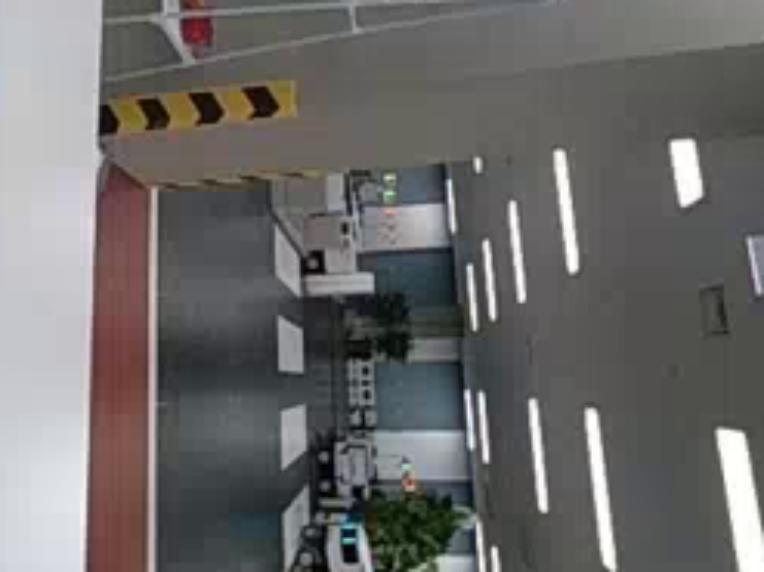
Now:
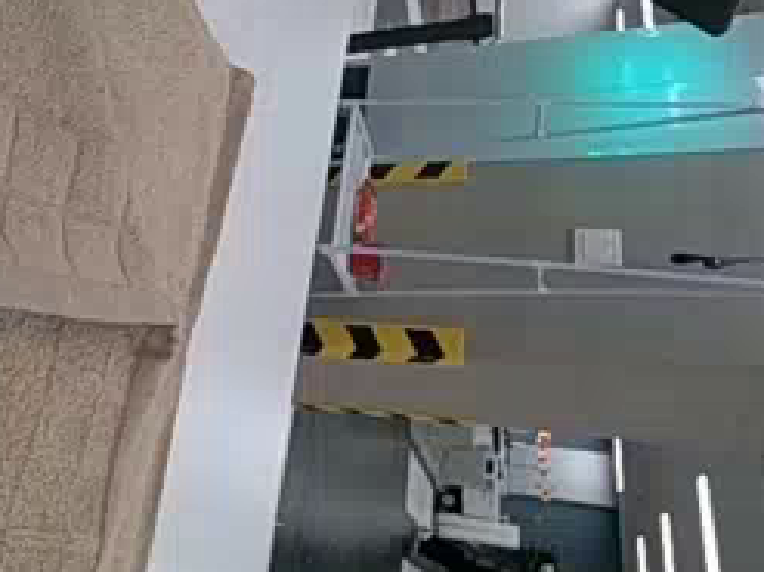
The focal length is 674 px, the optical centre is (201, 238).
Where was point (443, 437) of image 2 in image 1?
[302, 207]
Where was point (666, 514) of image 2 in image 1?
[486, 239]
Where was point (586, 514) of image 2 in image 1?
[428, 258]
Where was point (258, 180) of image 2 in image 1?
out of view
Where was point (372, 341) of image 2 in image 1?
[214, 105]
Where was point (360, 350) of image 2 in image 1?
[204, 116]
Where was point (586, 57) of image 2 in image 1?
out of view
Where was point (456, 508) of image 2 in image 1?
[319, 269]
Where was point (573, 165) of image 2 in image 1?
out of view
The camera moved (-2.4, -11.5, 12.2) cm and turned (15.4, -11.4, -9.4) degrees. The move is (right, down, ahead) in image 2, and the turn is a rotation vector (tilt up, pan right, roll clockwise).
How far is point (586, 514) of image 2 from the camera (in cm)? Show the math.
Same point in image 1: (428, 258)
Lens distortion: small
Without the rotation = (428, 258) rotated by (-15.4, 11.4, 9.4) degrees = (585, 512)
Shift in y = 512 - 514 = -2 px, too small to triangulate
Estimated depth ≈ 1313.2 cm
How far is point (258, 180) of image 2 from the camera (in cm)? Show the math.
Same point in image 1: out of view, so can't triangulate
Estimated depth ≈ 46.0 cm
